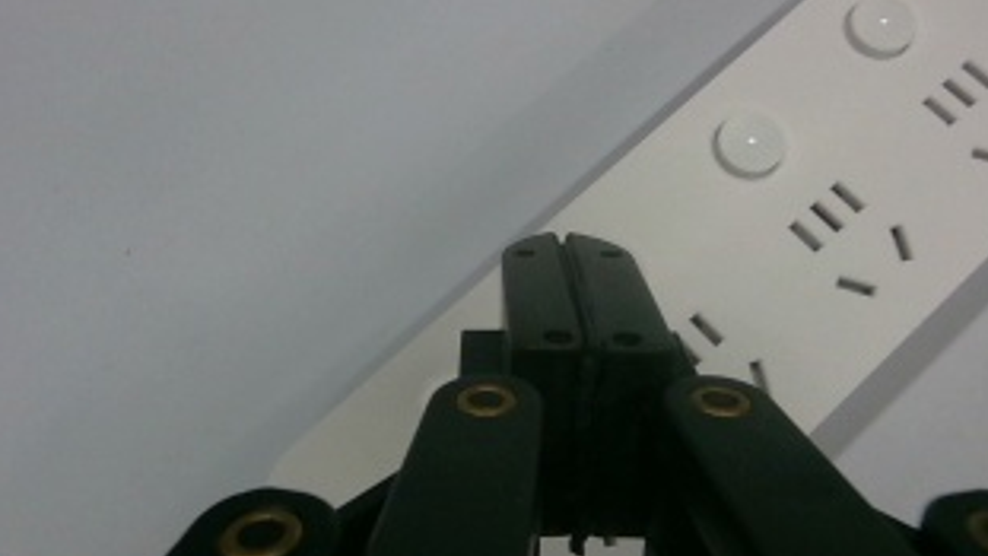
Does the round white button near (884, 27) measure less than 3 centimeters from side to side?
yes
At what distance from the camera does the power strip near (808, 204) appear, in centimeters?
14.4 centimeters
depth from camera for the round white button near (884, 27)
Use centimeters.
15.1 centimeters
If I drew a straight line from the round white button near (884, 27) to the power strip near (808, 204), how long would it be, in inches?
1.8 inches
